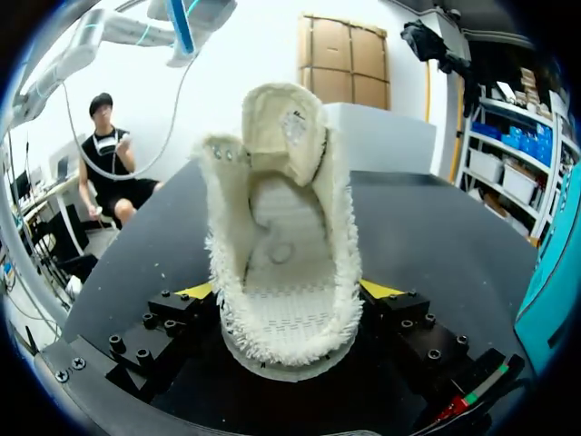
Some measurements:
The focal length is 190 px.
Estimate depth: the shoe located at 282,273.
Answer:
12.7 cm
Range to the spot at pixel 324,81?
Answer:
119.9 cm
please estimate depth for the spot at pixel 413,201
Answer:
26.4 cm
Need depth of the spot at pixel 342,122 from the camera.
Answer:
33.9 cm
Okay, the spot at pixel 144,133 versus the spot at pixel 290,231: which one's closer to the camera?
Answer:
the spot at pixel 290,231
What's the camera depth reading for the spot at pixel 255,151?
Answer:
17.1 cm
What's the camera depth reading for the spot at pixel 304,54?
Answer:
108.0 cm
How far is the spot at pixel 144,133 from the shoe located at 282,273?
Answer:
188.2 cm
